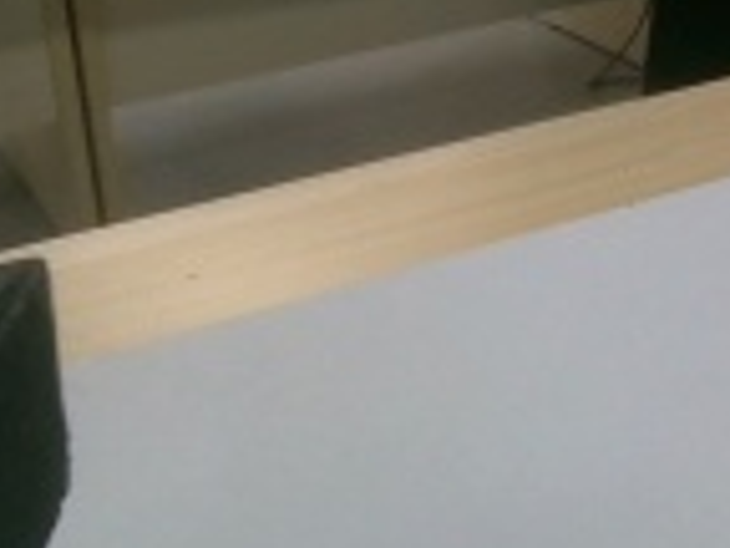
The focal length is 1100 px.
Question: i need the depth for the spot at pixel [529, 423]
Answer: Looks like 26.4 cm.

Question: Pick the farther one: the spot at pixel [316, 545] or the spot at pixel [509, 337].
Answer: Farther: the spot at pixel [509, 337]

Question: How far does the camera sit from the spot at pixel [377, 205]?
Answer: 39.8 cm or so.

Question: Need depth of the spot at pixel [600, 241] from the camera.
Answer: It's 33.6 cm away.

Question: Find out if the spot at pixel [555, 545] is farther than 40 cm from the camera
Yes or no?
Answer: no

